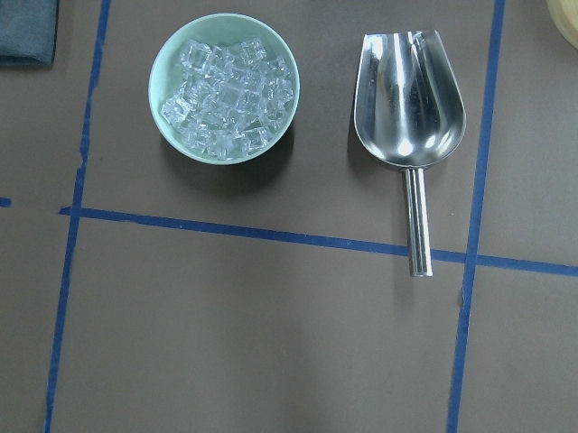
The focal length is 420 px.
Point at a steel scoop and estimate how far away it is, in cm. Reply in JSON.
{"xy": [411, 100], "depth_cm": 38.9}
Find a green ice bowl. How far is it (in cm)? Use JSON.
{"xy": [224, 86], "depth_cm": 39.0}
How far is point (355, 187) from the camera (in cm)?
41.3
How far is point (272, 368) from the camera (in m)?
0.413
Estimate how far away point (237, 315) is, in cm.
41.7
